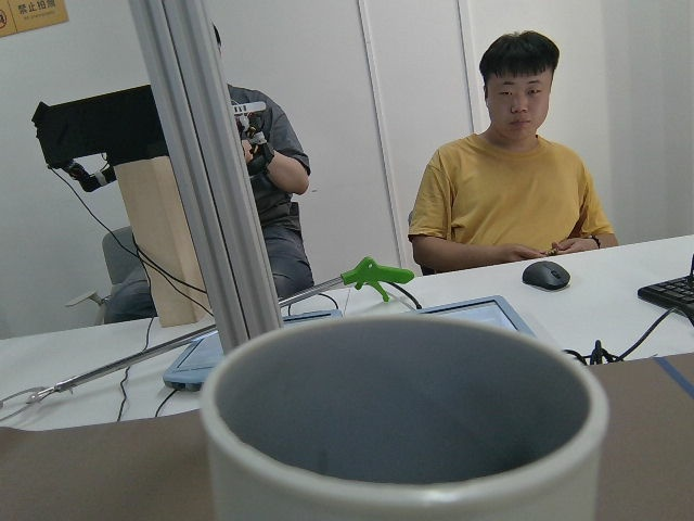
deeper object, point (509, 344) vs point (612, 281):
point (612, 281)
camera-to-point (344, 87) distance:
2.27 m
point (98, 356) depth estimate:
1.10 m
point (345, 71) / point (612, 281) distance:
1.64 m
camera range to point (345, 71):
2.25 m
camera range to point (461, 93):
2.25 m
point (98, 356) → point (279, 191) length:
0.74 m
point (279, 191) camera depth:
1.61 m
